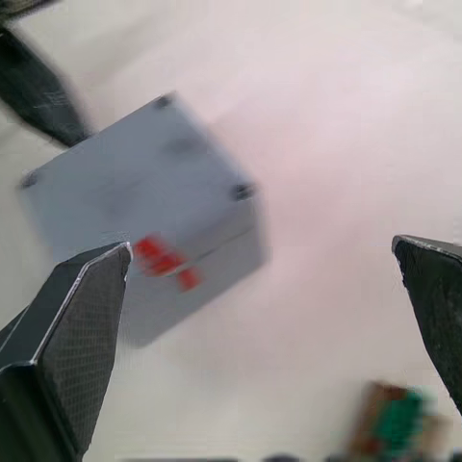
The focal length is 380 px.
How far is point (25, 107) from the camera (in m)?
0.155
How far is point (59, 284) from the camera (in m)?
0.070
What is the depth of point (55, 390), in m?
0.060
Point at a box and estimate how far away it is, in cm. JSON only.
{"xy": [151, 178], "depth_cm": 14.2}
